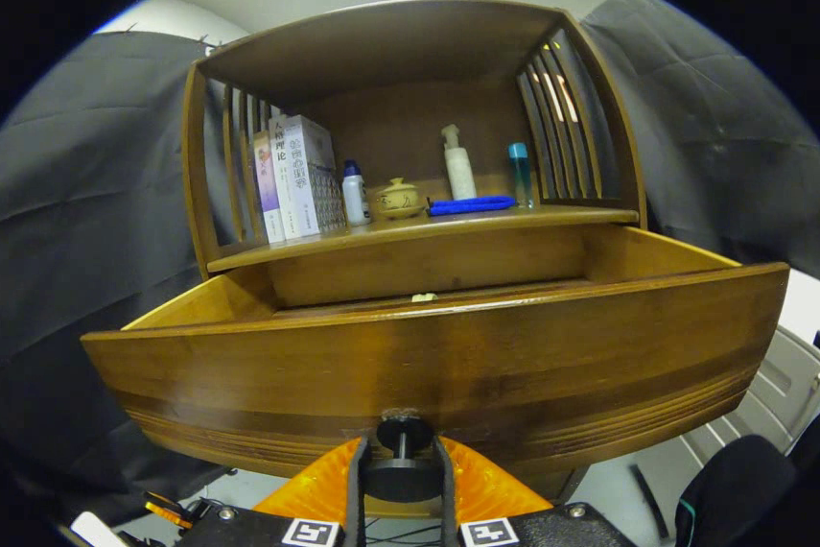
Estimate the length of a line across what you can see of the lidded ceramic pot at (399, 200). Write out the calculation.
Actual size ≈ 8.9 cm
Opposite edges: (375, 199), (425, 199)
Size in pixels = 425 - 375 = 50 px
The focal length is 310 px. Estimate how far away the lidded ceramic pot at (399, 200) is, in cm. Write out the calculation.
Depth = focal length · actual size / size in pixels = 310 · 8.9 / 50 = 55.2 cm
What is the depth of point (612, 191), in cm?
33.2
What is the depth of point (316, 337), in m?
0.13
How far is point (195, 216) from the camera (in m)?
0.32
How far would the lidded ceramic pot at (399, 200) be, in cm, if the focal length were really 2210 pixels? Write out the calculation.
Depth = focal length · actual size / size in pixels = 2210 · 8.9 / 50 = 393.4 cm
